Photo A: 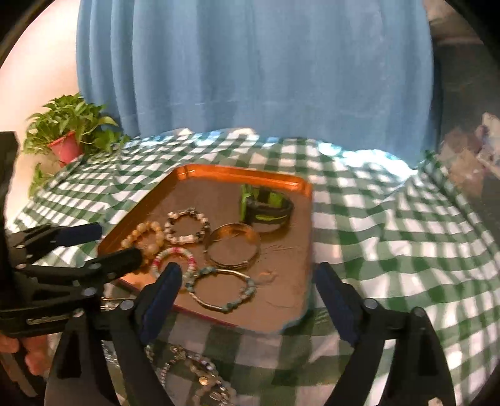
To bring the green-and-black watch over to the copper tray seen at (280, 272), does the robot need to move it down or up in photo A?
down

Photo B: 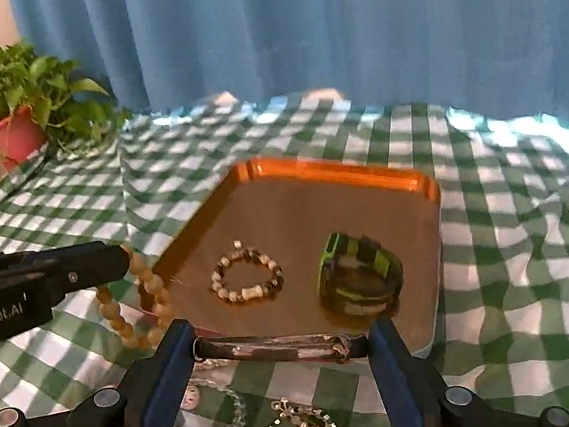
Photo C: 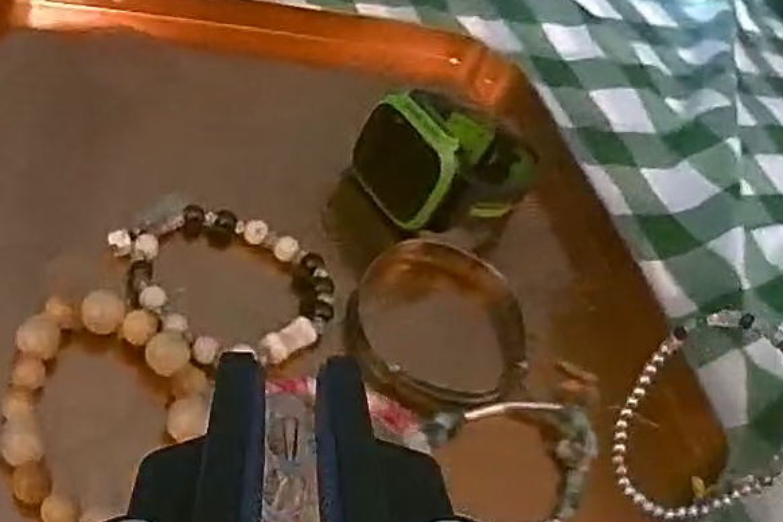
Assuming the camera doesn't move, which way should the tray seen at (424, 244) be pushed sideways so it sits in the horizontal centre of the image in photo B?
left

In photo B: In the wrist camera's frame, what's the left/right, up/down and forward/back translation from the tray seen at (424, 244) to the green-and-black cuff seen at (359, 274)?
left by 7.1 centimeters, then down by 2.2 centimeters, then back by 3.5 centimeters

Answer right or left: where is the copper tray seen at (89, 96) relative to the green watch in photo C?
left

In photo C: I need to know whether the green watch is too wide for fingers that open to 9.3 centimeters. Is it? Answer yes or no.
no

